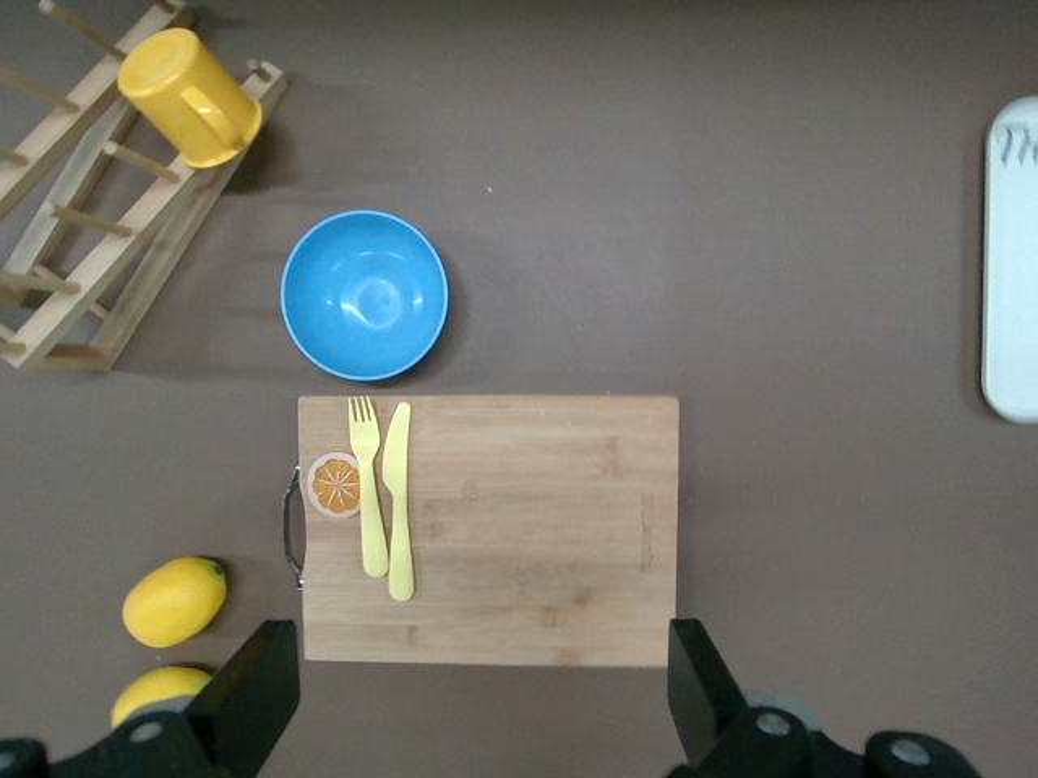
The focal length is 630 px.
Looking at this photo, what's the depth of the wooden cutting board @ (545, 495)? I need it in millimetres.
542 millimetres

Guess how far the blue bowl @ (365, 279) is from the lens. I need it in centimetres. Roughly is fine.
54 centimetres

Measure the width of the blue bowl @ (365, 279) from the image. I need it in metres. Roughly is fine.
0.13 metres

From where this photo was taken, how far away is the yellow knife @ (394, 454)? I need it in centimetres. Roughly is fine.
54 centimetres

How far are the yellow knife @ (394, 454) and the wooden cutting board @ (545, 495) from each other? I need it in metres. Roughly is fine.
0.13 metres

